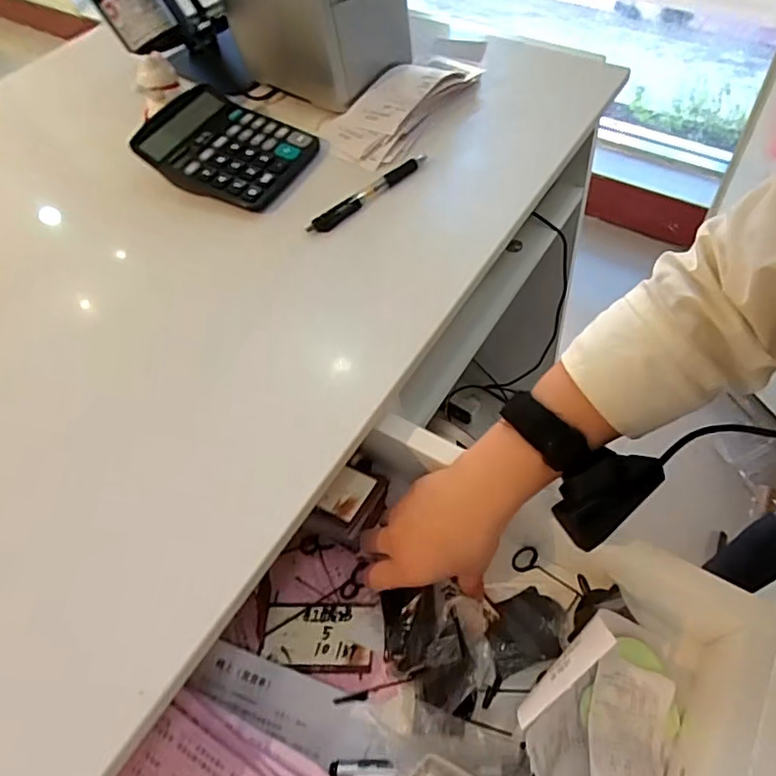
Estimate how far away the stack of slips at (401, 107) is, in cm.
60.3
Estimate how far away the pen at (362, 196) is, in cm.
53.3
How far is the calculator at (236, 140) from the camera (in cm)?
55.4
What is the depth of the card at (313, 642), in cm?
43.5
